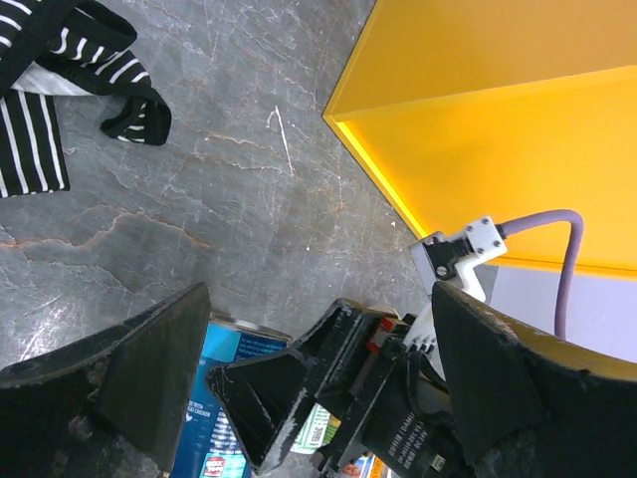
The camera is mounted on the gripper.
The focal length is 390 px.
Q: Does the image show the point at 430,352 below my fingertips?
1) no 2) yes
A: 2
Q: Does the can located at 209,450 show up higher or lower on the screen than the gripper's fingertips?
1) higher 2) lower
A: 2
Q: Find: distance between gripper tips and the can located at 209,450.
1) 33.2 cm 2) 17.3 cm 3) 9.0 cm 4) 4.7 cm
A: 2
